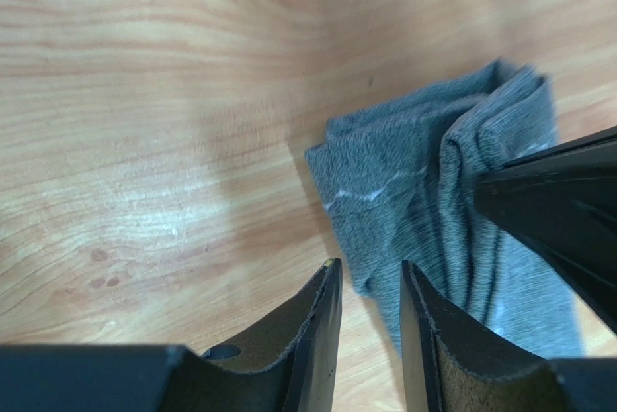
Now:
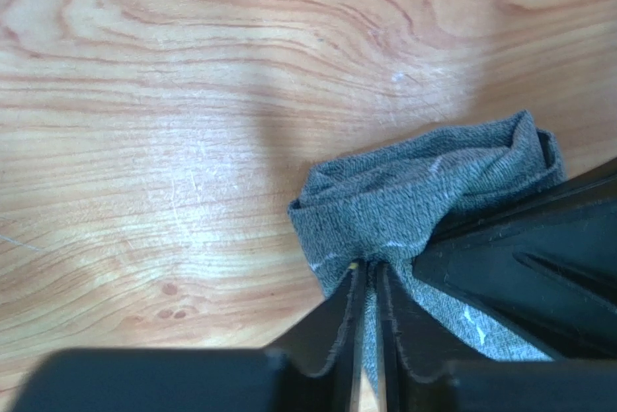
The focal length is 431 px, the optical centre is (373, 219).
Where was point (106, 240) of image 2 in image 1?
[26, 208]
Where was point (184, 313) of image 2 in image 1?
[117, 280]
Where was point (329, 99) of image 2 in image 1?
[235, 50]
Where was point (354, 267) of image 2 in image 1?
moved
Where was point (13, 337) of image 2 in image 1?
out of view
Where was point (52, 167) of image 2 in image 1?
out of view
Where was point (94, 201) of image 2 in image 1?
[10, 168]
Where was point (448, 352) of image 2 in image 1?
on the gripper
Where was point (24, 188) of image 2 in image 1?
out of view
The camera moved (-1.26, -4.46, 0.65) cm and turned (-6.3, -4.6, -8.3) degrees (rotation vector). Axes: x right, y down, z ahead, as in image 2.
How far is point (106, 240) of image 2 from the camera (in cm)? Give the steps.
Match in image 1: (26, 208)
Lens distortion: small
Without the rotation = (26, 208) rotated by (6.3, 4.6, 8.3) degrees = (83, 117)
Parallax in y = 117 - 240 = -123 px
Pixels from centre = 117 - 219 = -102 px
Depth = (focal length * move down - pixels from centre * move ahead) / parallax = (431 * (-4.46) - (-102) * 0.65) / (-123) = (-1922.26 - (-66.3)) / (-123) = -1855.96 / (-123) = 15.1 cm
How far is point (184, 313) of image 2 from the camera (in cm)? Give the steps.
Match in image 1: (117, 280)
Lens distortion: small
Without the rotation = (117, 280) rotated by (6.3, 4.6, 8.3) degrees = (160, 198)
Parallax in y = 198 - 313 = -115 px
Pixels from centre = 198 - 219 = -21 px
Depth = (focal length * move down - pixels from centre * move ahead) / parallax = (431 * (-4.46) - (-21) * 0.65) / (-115) = (-1922.26 - (-13.65)) / (-115) = -1908.61 / (-115) = 16.6 cm
